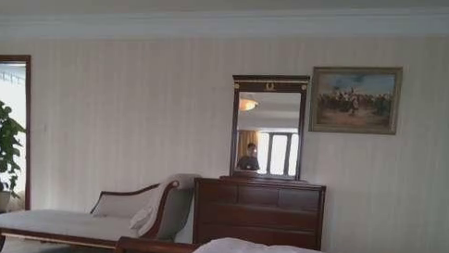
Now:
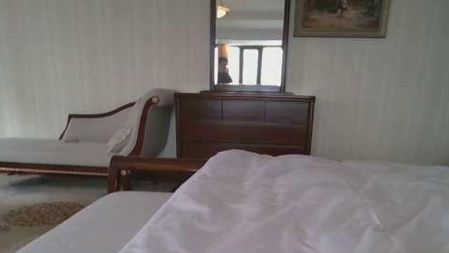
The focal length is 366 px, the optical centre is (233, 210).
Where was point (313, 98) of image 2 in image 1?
[324, 188]
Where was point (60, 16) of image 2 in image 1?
[105, 109]
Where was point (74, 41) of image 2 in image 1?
[114, 129]
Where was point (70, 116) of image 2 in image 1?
[102, 193]
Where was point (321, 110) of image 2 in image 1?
[334, 199]
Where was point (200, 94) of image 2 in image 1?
[218, 180]
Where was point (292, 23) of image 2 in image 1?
[307, 119]
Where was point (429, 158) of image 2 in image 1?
[446, 249]
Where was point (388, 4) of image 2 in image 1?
[396, 105]
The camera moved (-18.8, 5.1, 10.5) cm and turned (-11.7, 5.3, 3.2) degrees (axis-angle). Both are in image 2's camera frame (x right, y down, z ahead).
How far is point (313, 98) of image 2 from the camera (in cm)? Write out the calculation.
Match in image 1: (324, 188)
Lens distortion: small
Without the rotation = (324, 188) rotated by (11.7, -5.3, -3.2) degrees = (288, 108)
Parallax in x = 288 - 313 = -25 px
Pixels from centre = 288 - 233 = 55 px
Depth = (focal length * move right - pixels from centre * move ahead) / parallax = (366 * (-18.8) - 55 * 10.5) / (-25) = (-6880.8 - 577.5) / (-25) = -7458.3 / (-25) = 298.3 cm
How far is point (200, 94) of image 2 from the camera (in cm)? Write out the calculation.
Match in image 1: (218, 180)
Lens distortion: small
Without the rotation = (218, 180) rotated by (11.7, -5.3, -3.2) degrees = (179, 104)
Parallax in x = 179 - 200 = -21 px
Pixels from centre = 179 - 233 = -54 px
Depth = (focal length * move right - pixels from centre * move ahead) / parallax = (366 * (-18.8) - (-54) * 10.5) / (-21) = (-6880.8 - (-567)) / (-21) = -6313.8 / (-21) = 300.7 cm
